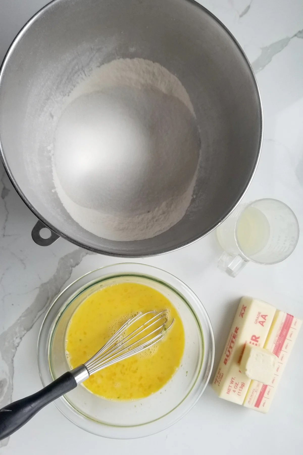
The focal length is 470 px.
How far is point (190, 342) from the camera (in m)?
0.512
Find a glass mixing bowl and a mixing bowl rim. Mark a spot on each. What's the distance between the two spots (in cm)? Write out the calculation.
Glass mixing bowl: at (153, 403), depth ≈ 51.2 cm
Mixing bowl rim: at (147, 277), depth ≈ 50.9 cm
Difference across the image ≈ 13.7 cm
Depth difference = 51.2 - 50.9 = 0.3 cm
Total distance = sqrt(difference across the image^2 + depth difference^2) = sqrt(13.7^2 + 0.3^2) = 13.7 cm
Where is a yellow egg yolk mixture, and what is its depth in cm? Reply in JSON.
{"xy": [107, 324], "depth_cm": 50.1}
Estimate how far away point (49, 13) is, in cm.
42.0
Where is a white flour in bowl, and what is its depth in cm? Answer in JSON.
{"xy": [126, 151], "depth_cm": 50.0}
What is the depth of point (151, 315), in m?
0.508
